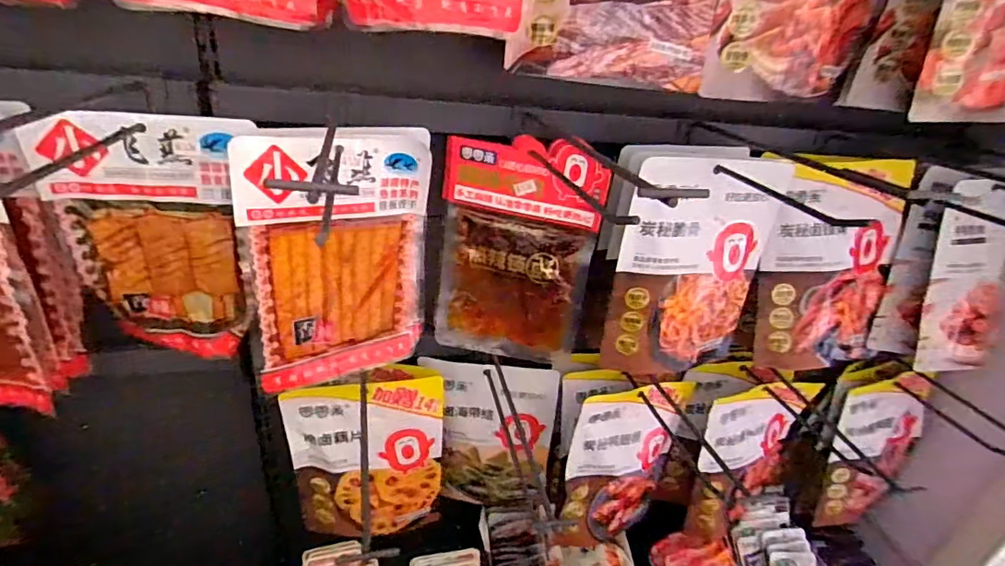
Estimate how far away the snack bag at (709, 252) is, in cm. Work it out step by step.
Endpoints: (718, 158), (665, 374)
Actual span ~ 24.3 cm
Span in the image = sqrt((718 - 665)**2 + (374 - 158)**2) = 222 px
Focal length ~ 530 px
Depth = focal length * actual span / span in the image = 530 * 24.3 / 222 = 58.0 cm
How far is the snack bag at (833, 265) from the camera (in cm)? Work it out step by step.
Endpoints: (855, 157), (795, 371)
Actual span ~ 26.3 cm
Span in the image = sqrt((855 - 795)**2 + (371 - 157)**2) = 222 px
Depth = focal length * actual span / span in the image = 530 * 26.3 / 222 = 62.8 cm
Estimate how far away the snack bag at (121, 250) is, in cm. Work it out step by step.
Endpoints: (144, 113), (146, 341)
Actual span ~ 20.7 cm
Span in the image = sqrt((146 - 144)**2 + (341 - 113)**2) = 228 px
Depth = focal length * actual span / span in the image = 530 * 20.7 / 228 = 48.1 cm
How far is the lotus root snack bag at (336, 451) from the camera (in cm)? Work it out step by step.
Endpoints: (375, 369), (375, 536)
Actual span ~ 19.9 cm
Span in the image = 536 - 369 = 167 px
Depth = focal length * actual span / span in the image = 530 * 19.9 / 167 = 63.2 cm
